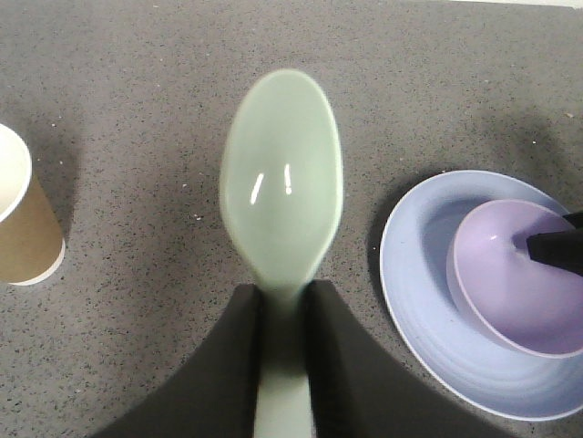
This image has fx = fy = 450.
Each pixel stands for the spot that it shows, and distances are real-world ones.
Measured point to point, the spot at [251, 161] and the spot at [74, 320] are 308mm apart.
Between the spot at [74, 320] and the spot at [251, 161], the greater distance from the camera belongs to the spot at [74, 320].
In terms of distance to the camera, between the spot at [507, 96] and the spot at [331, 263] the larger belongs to the spot at [507, 96].
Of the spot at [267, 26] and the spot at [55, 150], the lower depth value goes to the spot at [55, 150].
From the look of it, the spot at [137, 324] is 367mm from the camera.
